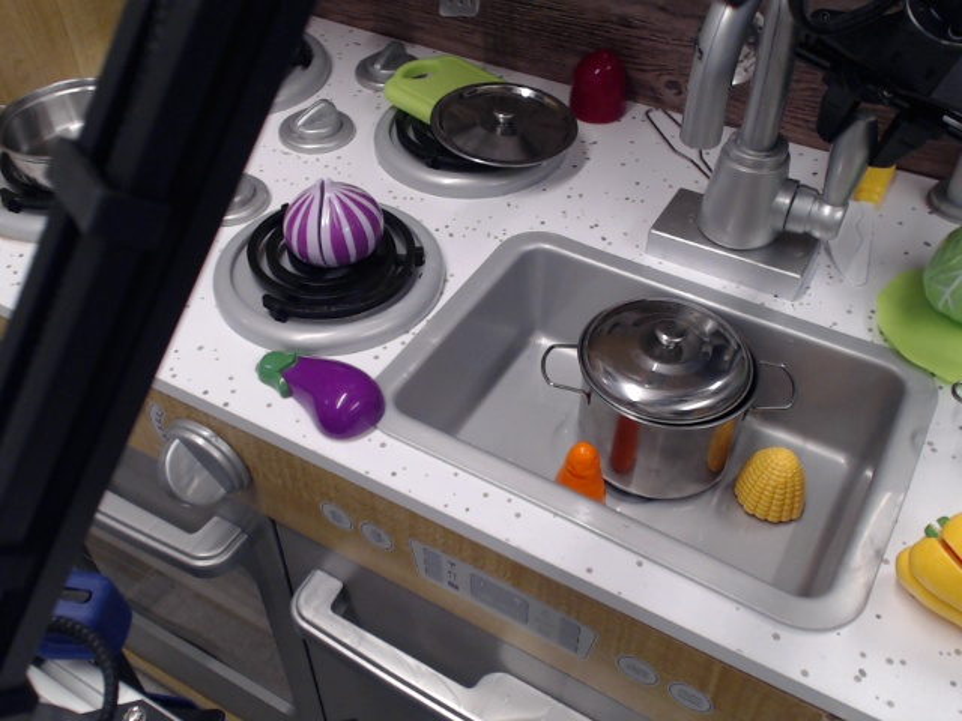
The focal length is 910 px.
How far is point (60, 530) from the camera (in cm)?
17.5
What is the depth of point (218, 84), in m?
0.146
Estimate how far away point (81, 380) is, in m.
0.159
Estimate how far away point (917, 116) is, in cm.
44.0
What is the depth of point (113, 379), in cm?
16.4
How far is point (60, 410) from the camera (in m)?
0.160
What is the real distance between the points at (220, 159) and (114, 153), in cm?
1.6
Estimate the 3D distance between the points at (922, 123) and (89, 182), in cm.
40.6
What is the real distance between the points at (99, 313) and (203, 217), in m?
0.024
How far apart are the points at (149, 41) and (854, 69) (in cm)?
39.0
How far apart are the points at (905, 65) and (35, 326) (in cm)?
39.5
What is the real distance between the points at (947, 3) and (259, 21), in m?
0.339
